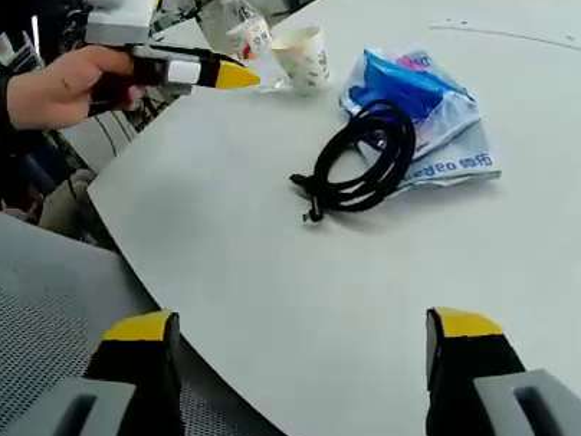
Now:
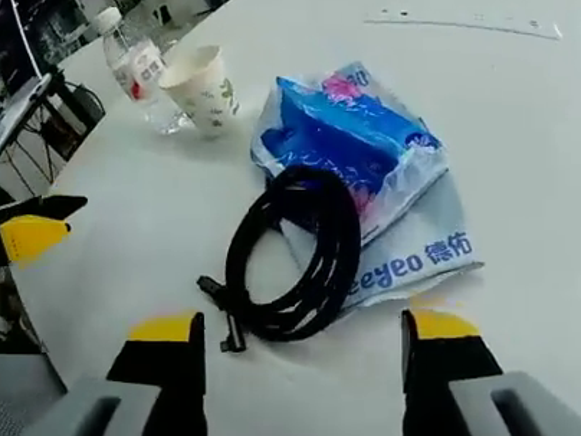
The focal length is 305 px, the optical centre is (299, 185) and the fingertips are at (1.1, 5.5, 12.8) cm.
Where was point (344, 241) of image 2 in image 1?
[403, 149]
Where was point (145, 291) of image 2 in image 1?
[241, 187]
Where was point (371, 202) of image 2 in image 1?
[424, 124]
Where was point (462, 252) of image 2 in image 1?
[485, 164]
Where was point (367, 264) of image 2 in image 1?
[417, 167]
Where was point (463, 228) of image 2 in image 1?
[487, 152]
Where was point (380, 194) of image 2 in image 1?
[430, 119]
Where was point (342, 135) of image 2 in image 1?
[408, 87]
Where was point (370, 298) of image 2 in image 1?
[419, 181]
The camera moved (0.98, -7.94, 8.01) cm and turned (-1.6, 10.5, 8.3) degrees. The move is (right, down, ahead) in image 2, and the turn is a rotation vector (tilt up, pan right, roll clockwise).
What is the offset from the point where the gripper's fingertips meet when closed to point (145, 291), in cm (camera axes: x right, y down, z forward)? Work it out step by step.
Same point in image 1: (241, 187)
Lens distortion: too large to triangulate
Estimated depth ≈ 22.1 cm
Right of the camera ≈ -12.9 cm
Down from the camera ≈ 8.9 cm
Offset = (right, down, depth) - fingertips = (-12.9, 8.9, 22.1) - (1.1, 5.5, 12.8) = (-14.0, 3.4, 9.3) cm
Between the fingers? no
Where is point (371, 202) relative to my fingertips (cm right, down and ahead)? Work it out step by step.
Same point in image 1: (424, 124)
Lens distortion: too large to triangulate
Estimated depth ≈ 17.0 cm
Right of the camera = (x - centre x) · depth / focal length = (371 - 299) · 17.0 / 305 = 4.0 cm
Down from the camera = (y - centre y) · depth / focal length = (202 - 185) · 17.0 / 305 = 0.9 cm
Offset = (right, down, depth) - fingertips = (4.0, 0.9, 17.0) - (1.1, 5.5, 12.8) = (2.9, -4.6, 4.2) cm
Between the fingers? no
